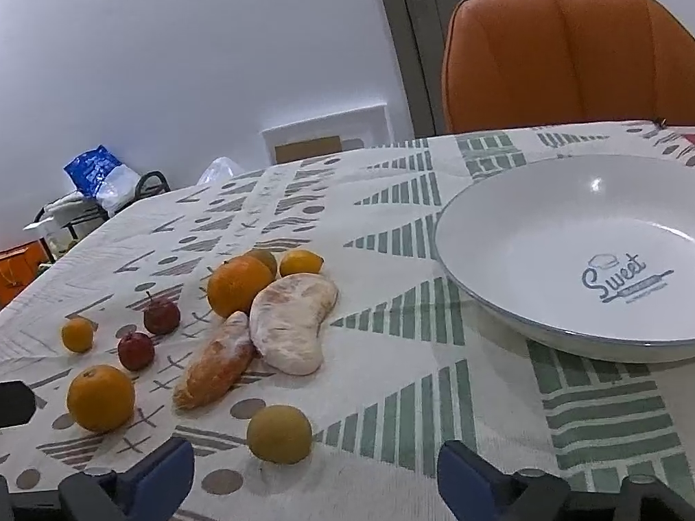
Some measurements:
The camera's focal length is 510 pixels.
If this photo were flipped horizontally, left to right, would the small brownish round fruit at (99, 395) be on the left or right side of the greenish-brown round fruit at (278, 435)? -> right
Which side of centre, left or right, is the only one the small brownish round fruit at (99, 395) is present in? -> left
